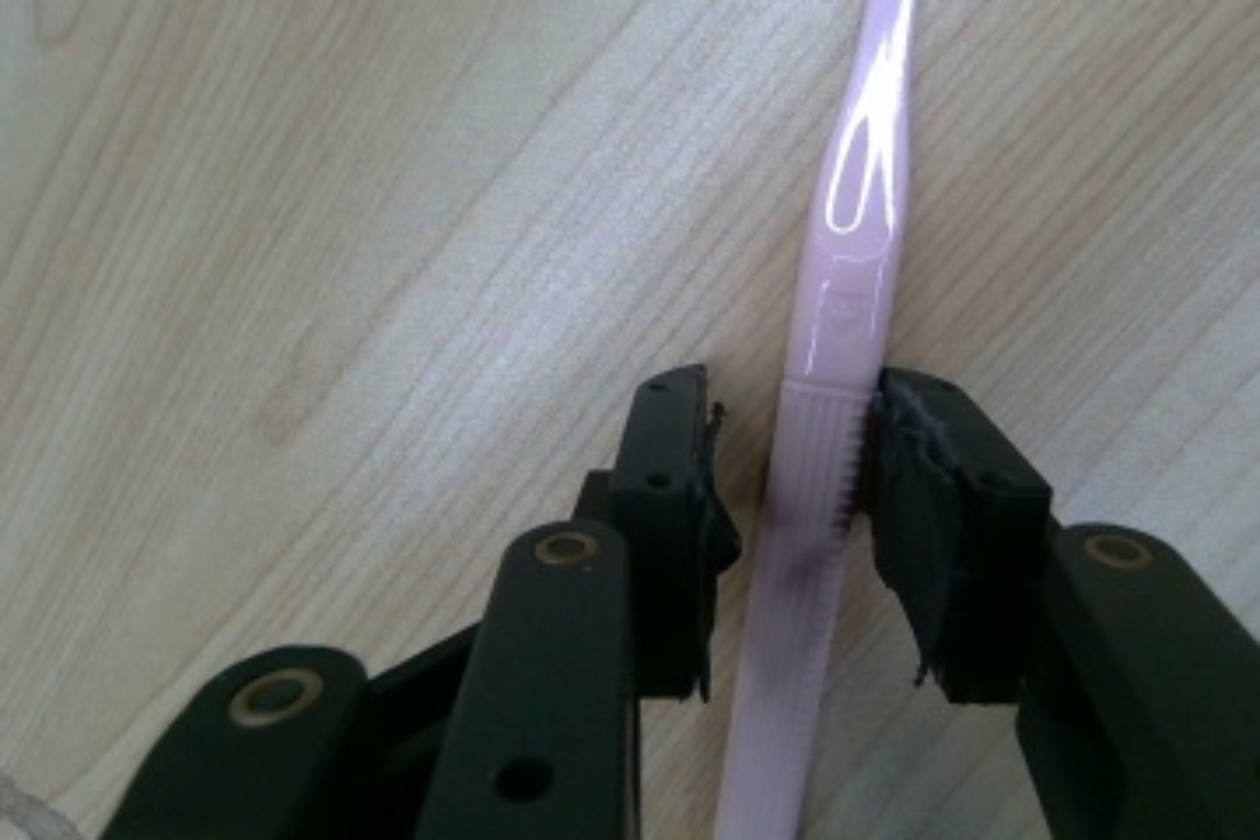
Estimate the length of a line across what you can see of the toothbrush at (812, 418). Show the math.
Actual size ≈ 1.1 cm
Edge pixels: (780, 413), (862, 427)
Size in the image = √((862 − 780)² + (427 − 413)²) = 83 px
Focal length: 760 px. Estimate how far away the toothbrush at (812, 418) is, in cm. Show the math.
Distance from the camera = focal length × actual size ÷ size in the image = 760 × 1.1 ÷ 83 = 10.1 cm
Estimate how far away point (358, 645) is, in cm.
12.0
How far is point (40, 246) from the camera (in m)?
0.11
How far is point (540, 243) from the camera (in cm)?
10.5
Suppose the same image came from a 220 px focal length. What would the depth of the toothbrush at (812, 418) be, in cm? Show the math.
Distance from the camera = focal length × actual size ÷ size in the image = 220 × 1.1 ÷ 83 = 2.9 cm
